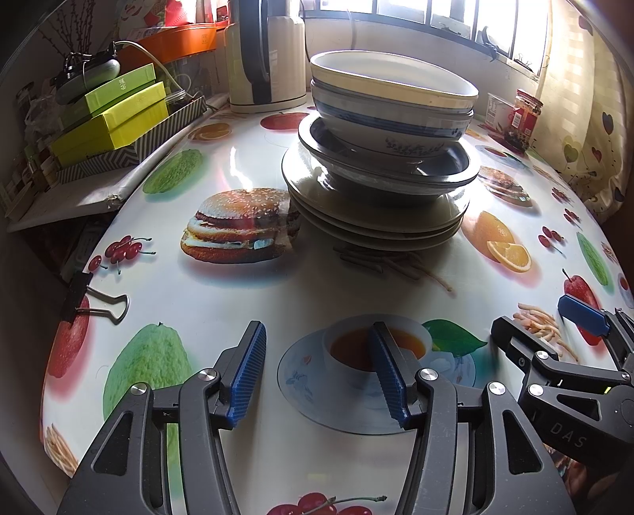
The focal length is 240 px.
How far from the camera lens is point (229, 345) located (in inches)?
4.80

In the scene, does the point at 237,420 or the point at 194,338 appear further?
the point at 194,338

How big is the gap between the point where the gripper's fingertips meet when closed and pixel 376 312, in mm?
36

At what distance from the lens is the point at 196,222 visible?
0.590ft

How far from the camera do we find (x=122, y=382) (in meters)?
0.101

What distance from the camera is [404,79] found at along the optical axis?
0.142 m

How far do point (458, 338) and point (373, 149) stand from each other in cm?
12.1

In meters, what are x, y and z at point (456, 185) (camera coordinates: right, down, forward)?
(0.077, -0.044, 0.112)

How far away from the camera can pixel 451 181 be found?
0.363 feet

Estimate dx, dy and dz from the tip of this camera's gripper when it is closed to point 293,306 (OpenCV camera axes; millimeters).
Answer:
(-12, -12, 6)

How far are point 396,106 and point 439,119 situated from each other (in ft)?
0.080

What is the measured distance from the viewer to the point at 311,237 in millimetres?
167

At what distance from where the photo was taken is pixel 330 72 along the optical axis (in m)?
0.096

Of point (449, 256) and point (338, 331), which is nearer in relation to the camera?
point (338, 331)

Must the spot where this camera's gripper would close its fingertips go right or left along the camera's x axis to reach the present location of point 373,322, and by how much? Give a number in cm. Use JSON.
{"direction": "right", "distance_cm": 3.3}

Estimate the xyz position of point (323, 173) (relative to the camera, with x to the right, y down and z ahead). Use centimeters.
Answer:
(0.6, -6.5, 16.2)

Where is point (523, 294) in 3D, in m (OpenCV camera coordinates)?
(0.161, 0.022, 0.137)

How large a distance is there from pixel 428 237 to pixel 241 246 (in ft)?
0.403

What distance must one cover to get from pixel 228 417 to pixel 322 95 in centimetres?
15.4

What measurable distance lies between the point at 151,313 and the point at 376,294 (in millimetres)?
144

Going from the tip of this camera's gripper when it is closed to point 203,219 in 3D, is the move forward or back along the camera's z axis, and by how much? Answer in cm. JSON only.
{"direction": "forward", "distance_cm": 5.1}

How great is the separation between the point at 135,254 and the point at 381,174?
191 mm

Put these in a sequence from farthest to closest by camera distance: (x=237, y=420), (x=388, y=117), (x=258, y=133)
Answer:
(x=258, y=133) → (x=388, y=117) → (x=237, y=420)

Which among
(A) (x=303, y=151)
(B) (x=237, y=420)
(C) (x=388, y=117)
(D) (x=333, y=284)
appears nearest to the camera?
(B) (x=237, y=420)

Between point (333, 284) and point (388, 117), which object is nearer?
point (388, 117)

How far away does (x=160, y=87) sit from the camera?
0.899 ft

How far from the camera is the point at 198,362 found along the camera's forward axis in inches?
4.54
